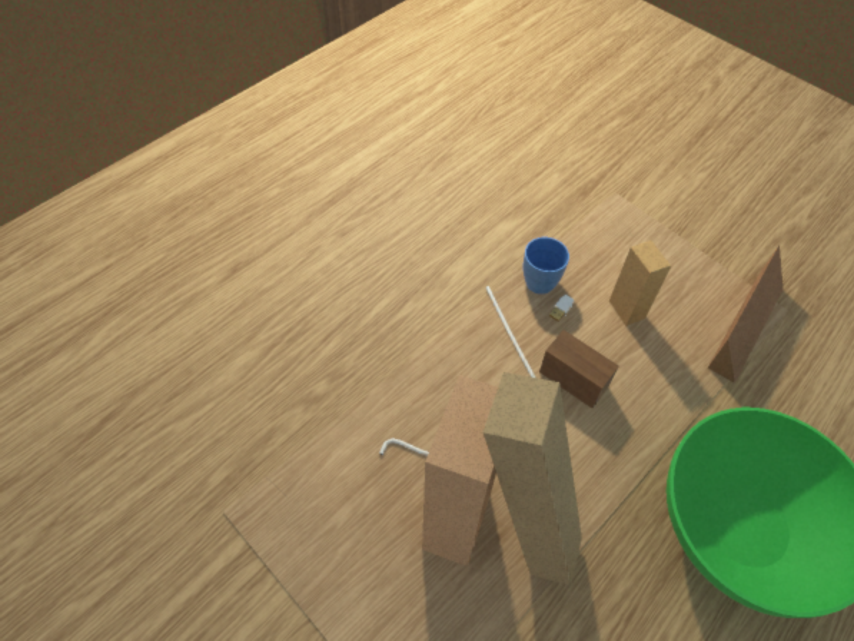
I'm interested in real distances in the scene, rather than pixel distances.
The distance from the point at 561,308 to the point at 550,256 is 2.4 inches.
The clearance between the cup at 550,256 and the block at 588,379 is 2.6 inches.
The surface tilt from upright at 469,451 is 90°.
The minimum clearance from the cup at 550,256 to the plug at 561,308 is 0.5 inches.
